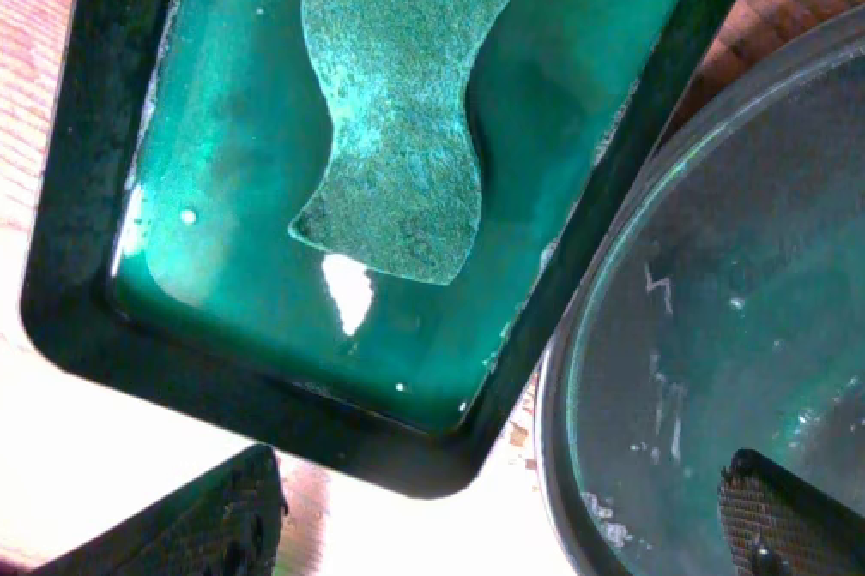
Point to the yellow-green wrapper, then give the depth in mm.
yellow-green wrapper not visible
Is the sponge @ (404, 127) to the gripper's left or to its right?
left
